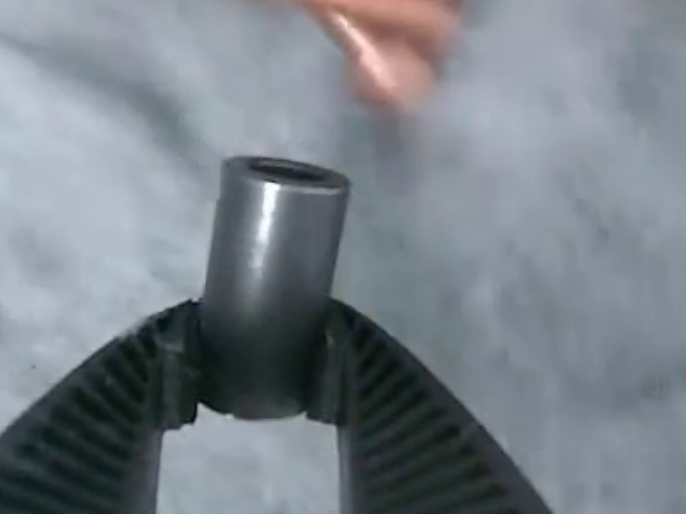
In this photo, of the point at 59,256 and the dark sleeve near 277,261, the more distant one is the point at 59,256.
The distance separating the dark sleeve near 277,261 and the point at 36,204 is roughly 0.058 metres.
The actual distance between the point at 566,61 and the point at 62,422 is close to 0.112 metres.
